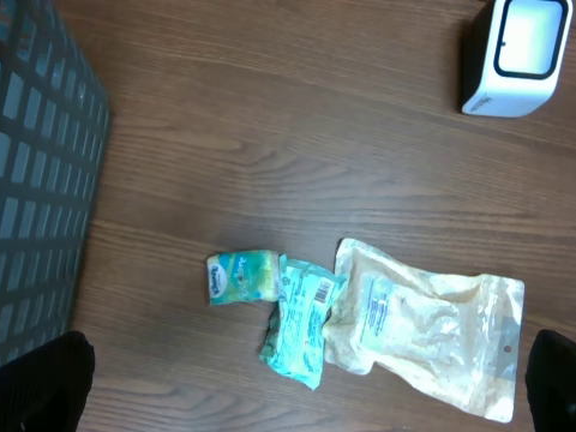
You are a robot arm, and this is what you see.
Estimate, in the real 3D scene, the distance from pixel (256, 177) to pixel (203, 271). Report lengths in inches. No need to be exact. 5
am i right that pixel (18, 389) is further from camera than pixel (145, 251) Nope.
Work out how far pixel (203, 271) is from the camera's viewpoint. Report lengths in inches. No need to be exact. 17
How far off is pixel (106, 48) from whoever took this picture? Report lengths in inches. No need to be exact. 18
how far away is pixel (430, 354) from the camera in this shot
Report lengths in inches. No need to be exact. 17
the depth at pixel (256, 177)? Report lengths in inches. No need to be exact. 18
